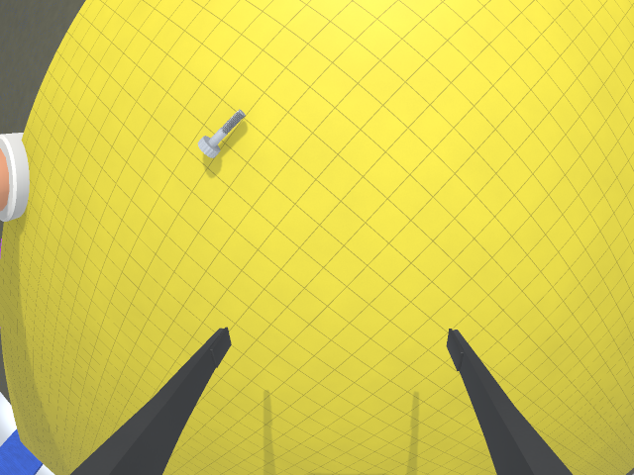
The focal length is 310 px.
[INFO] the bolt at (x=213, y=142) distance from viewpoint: 6.9 inches.
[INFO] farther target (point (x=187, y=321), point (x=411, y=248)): Point (x=187, y=321).
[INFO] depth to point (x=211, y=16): 6.4 inches.
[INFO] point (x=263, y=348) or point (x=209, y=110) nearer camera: Point (x=209, y=110).
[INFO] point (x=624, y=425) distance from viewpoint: 8.5 inches.
